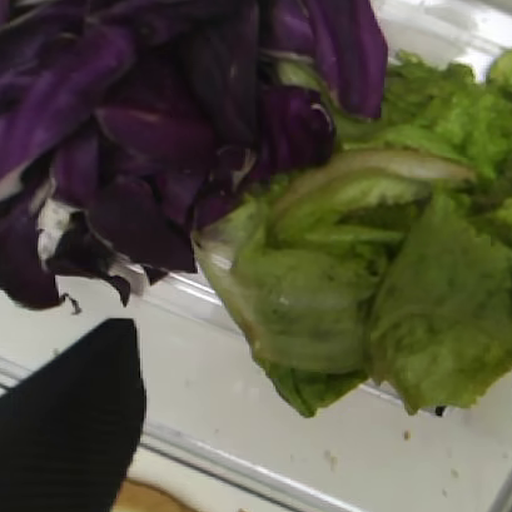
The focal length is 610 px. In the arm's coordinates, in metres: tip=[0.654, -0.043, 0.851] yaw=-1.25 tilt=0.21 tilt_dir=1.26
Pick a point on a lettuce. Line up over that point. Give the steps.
Lettuce: at (431, 281)
Spot straight below the gripper: (355, 297)
Offset right in the image ≈ 0.018 m
Offset up in the image ≈ 0.008 m
Image right, in the arm's axes = (cos(yaw), sin(yaw)) = (cos(-1.25), sin(-1.25)) = (0.315, -0.949)
Image up, in the arm's axes = (-sin(yaw), cos(yaw)) = (0.949, 0.315)
Move = offset right × image right + offset up × image up = 0.018 × (0.315, -0.949) + 0.008 × (0.949, 0.315) = (0.013, -0.015) m
Target = tip + move = (0.654, -0.043) + (0.013, -0.015) = (0.667, -0.058) m
Length of the move = √(0.013² + (-0.015)²) = 0.01985 m
Lined up already (within 0.02 m)? 0.01985 < 0.02, so yes
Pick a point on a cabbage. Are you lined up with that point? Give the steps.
Cabbage: at (119, 105)
Spot straight below the gripper: (355, 297)
Offset right in the image ≈ -0.057 m
Offset up in the image ≈ 0.045 m
Image right, in the arm's axes = (cos(yaw), sin(yaw)) = (cos(-1.25), sin(-1.25)) = (0.315, -0.949)
Image up, in the arm's axes = (-sin(yaw), cos(yaw)) = (0.949, 0.315)
Move = offset right × image right + offset up × image up = -0.057 × (0.315, -0.949) + 0.045 × (0.949, 0.315) = (0.025, 0.068) m
Target = tip + move = (0.654, -0.043) + (0.025, 0.068) = (0.679, 0.025) m
Length of the move = √(0.025² + 0.068²) = 0.072 m
Lined up (within 0.02 m)? 0.072 ≥ 0.02, so no
